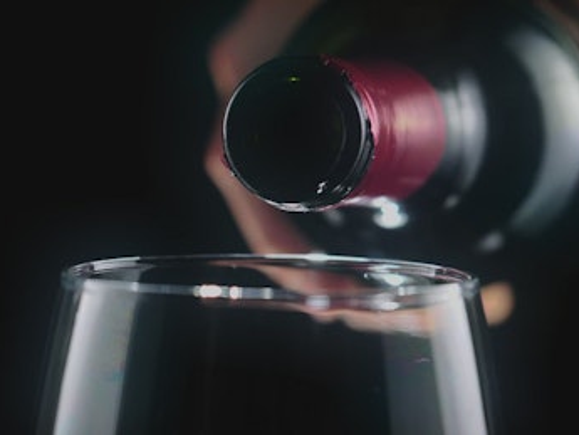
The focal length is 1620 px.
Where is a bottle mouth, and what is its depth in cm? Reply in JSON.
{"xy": [297, 133], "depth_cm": 30.2}
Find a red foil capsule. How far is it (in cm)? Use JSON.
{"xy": [395, 128], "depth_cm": 30.8}
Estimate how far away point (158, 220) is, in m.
0.370
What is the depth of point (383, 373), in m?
0.265
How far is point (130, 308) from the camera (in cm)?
26.7
